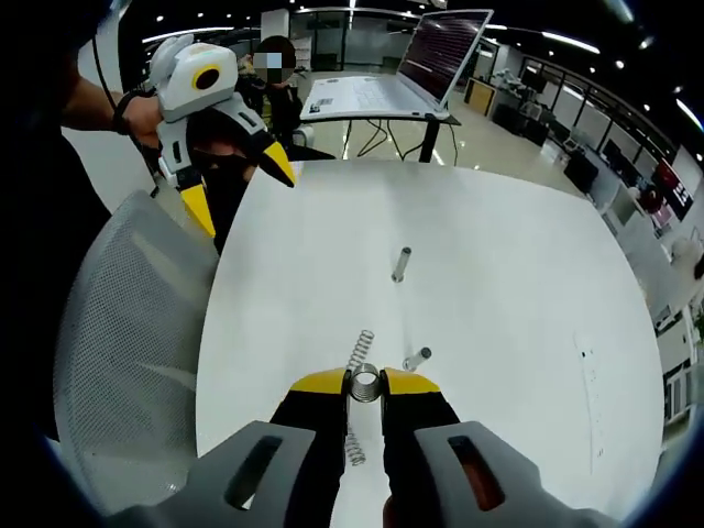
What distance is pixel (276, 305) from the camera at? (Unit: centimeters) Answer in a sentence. The z-distance from the camera to pixel (276, 305) is 27.4 centimeters.
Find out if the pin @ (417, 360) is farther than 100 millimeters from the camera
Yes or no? yes
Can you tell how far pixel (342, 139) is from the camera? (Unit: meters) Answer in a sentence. Relative to the camera, pixel (342, 139) sits at a depth of 2.160 meters.
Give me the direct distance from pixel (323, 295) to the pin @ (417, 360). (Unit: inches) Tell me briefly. Straight-line distance, pixel (323, 295) to the pin @ (417, 360): 5.5 inches.
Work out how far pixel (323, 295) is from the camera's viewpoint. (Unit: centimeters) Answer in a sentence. The z-distance from the camera to pixel (323, 295) is 28.7 centimeters.
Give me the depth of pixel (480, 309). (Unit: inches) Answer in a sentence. In camera coordinates, pixel (480, 309) has a depth of 11.3 inches.
